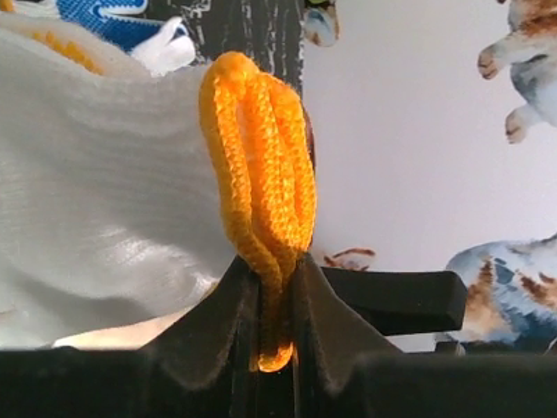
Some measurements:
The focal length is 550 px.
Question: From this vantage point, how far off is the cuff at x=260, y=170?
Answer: 115 millimetres

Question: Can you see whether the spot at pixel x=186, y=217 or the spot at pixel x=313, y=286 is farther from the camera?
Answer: the spot at pixel x=186, y=217

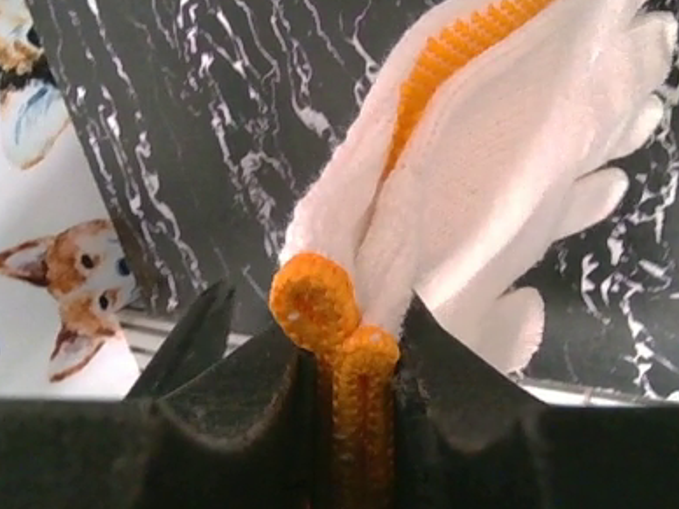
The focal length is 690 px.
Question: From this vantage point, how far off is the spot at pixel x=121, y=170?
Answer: 629 millimetres

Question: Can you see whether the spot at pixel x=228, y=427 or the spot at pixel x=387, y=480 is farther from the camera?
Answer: the spot at pixel x=387, y=480

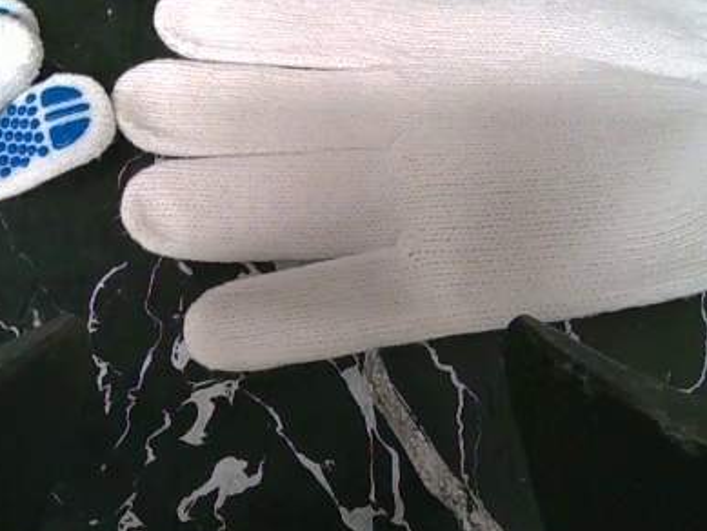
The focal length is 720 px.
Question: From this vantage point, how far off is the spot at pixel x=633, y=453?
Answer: 96 millimetres

